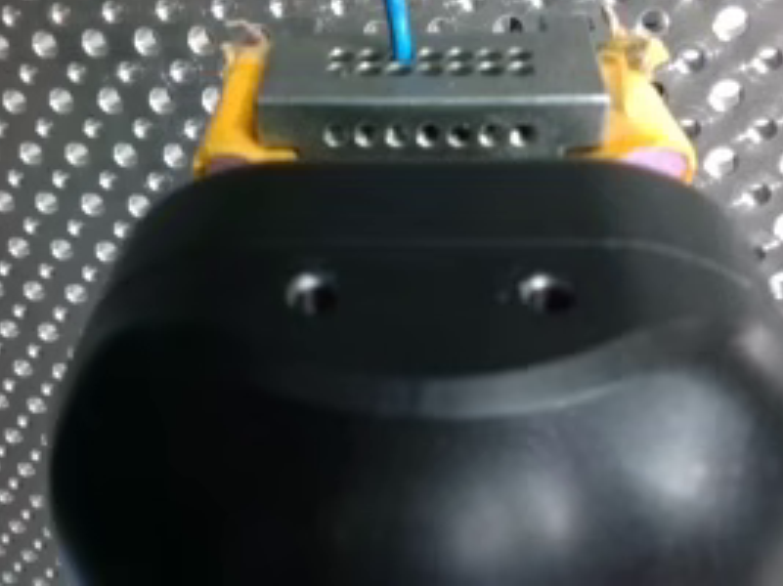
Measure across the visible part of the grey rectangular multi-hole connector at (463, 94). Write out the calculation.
Actual size ~ 4.8 cm
Edges: (260, 106), (606, 86)
Size in pixels = sqrt((606 - 260)**2 + (106 - 86)**2) = 347 px
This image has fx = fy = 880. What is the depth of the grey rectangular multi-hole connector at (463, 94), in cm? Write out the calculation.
Distance from the camera = focal length * actual size / size in pixels = 880 * 4.8 / 347 = 12.2 cm
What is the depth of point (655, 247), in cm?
7.5
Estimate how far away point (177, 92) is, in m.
0.298
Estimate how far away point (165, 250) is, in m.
0.080
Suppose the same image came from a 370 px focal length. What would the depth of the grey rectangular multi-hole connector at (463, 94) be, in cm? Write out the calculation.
Distance from the camera = focal length * actual size / size in pixels = 370 * 4.8 / 347 = 5.1 cm
